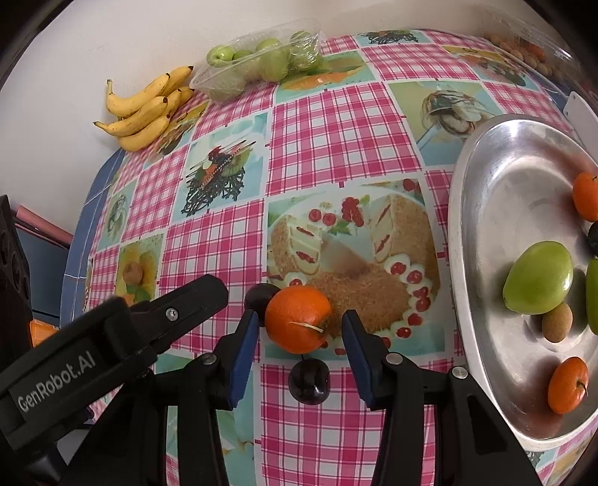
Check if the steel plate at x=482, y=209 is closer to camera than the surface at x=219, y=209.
Yep
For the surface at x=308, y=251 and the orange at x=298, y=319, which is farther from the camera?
The surface at x=308, y=251
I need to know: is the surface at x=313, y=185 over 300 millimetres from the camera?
Nope
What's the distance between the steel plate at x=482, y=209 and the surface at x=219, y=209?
212 millimetres
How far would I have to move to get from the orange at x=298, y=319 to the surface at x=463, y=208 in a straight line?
106 millimetres
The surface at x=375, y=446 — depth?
99 millimetres
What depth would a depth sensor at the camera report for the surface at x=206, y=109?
291 millimetres
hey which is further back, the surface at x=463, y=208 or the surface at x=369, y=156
The surface at x=369, y=156
